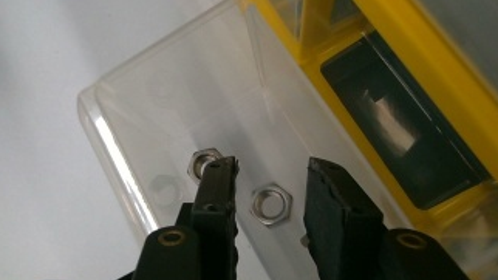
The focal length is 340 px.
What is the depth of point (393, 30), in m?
0.102
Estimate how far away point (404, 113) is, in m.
0.187
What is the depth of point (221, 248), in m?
0.070
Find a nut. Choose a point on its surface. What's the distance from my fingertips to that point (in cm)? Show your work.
Where the fingertips would meet: pixel (264, 178), depth ≈ 11.2 cm
Nut: pixel (269, 204), depth ≈ 20.6 cm
Ahead = object depth - fingertip depth = 20.6 - 11.2 = 9.4 cm
Right of the fingertips ≈ 1.1 cm
Down from the fingertips ≈ 2.2 cm
Total distance = √(ahead² + right² + down²) = √(9.4² + 1.1² + 2.2²) = 9.7 cm
